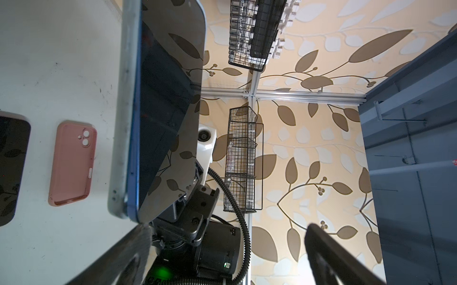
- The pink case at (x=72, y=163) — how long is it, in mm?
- Best guess, 158 mm.
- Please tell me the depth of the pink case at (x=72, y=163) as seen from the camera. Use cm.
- The pink case at (x=72, y=163) sits about 32.8 cm away.
